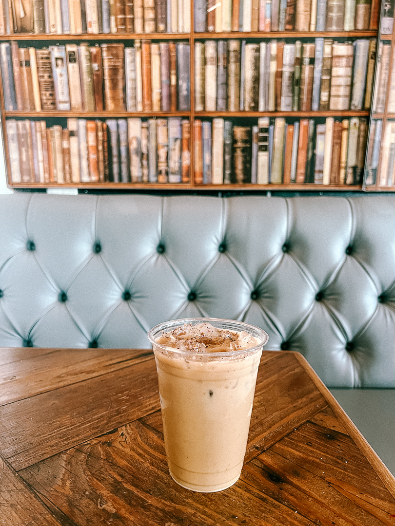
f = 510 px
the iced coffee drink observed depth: 39 centimetres
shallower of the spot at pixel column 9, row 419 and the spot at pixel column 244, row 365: The spot at pixel column 244, row 365
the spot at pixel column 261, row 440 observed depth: 44 centimetres
